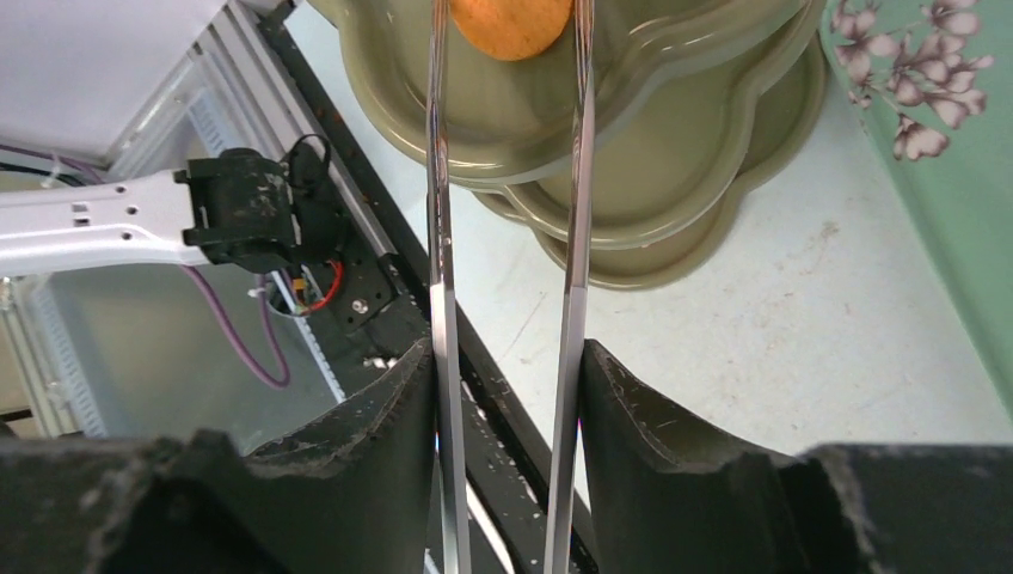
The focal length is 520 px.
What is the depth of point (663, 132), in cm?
25.9
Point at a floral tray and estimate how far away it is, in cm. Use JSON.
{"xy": [919, 53], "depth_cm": 33.6}
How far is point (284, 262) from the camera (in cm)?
43.0
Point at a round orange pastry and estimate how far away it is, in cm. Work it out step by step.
Location: (511, 29)
Edges: (460, 30), (563, 30)
Size in the image = 563 − 460 = 103 px
Actual size ≈ 3.5 cm
Distance = focal length × actual size ÷ size in the image = 520 × 3.5 ÷ 103 = 17.7 cm
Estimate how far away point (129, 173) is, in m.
0.644
